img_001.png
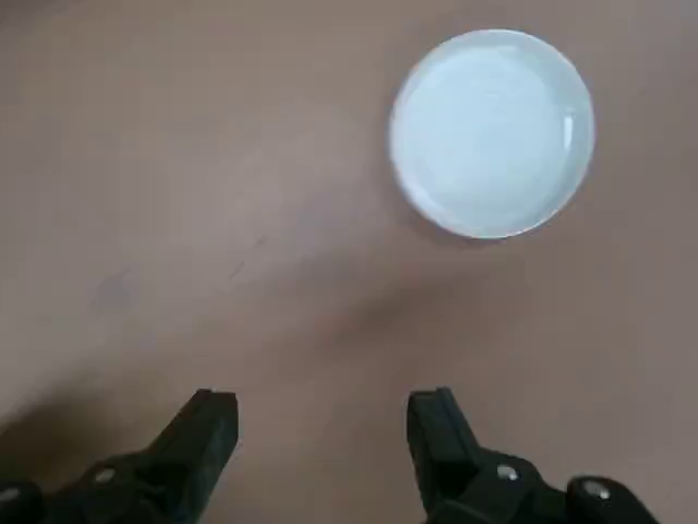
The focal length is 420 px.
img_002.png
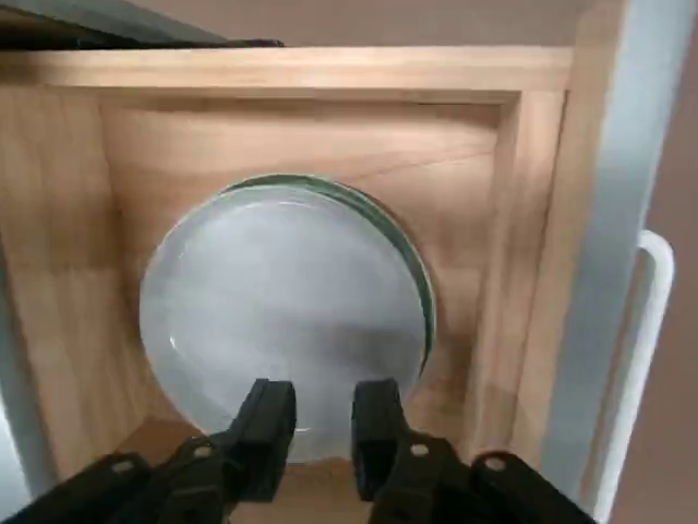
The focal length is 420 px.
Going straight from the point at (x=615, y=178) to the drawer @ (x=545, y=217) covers 5 centimeters.
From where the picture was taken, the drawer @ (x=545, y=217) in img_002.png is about 17 centimeters away.
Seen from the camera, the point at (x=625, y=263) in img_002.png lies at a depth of 12 centimeters.
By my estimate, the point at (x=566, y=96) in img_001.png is 39 centimeters from the camera.
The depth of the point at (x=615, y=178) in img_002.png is 12 centimeters.
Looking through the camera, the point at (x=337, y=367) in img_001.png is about 43 centimeters away.
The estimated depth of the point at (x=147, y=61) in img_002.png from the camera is 18 centimeters.
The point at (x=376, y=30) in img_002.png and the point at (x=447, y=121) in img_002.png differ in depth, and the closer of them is the point at (x=447, y=121) in img_002.png.
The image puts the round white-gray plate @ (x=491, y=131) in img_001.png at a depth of 40 centimeters.
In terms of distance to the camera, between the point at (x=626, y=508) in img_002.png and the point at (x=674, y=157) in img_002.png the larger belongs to the point at (x=626, y=508) in img_002.png.
